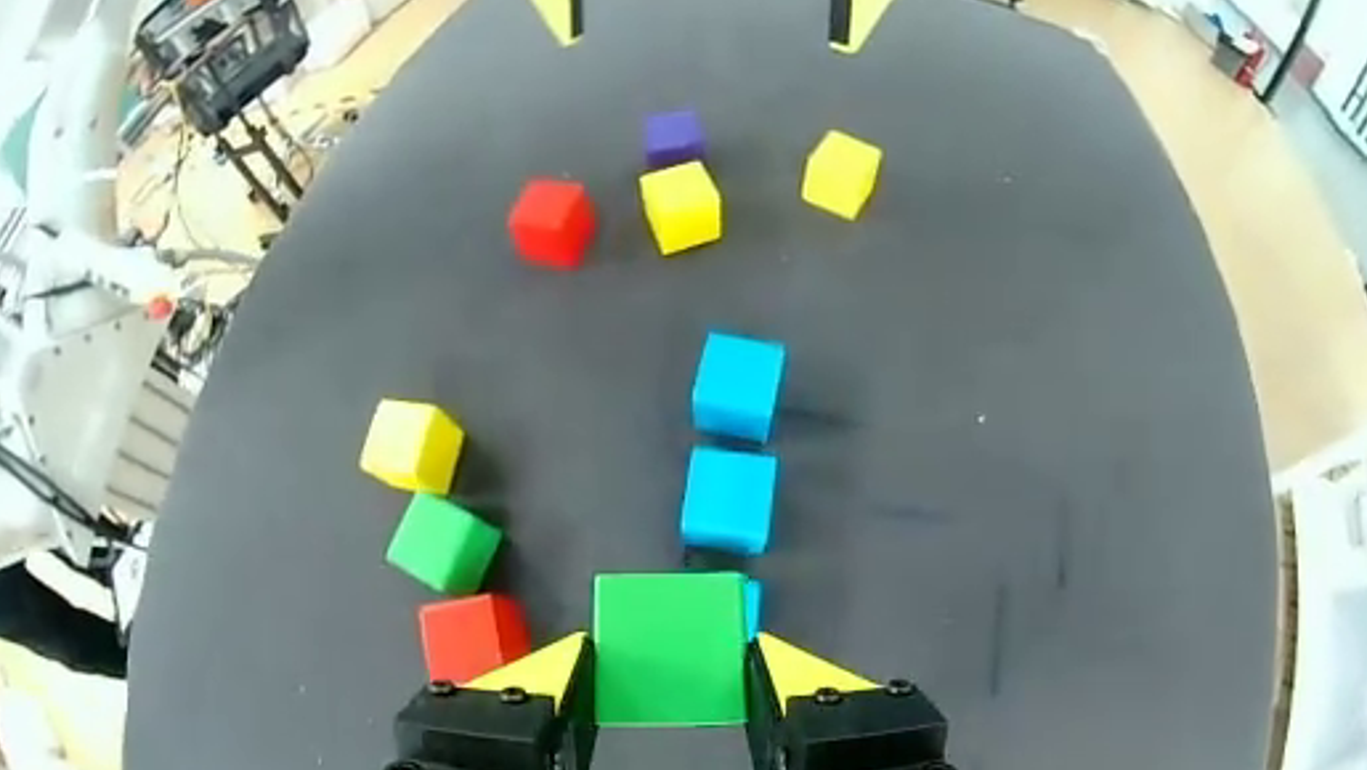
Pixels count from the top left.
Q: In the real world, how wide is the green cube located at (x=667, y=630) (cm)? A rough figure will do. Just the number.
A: 3
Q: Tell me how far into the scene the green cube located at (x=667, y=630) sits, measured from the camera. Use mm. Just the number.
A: 104
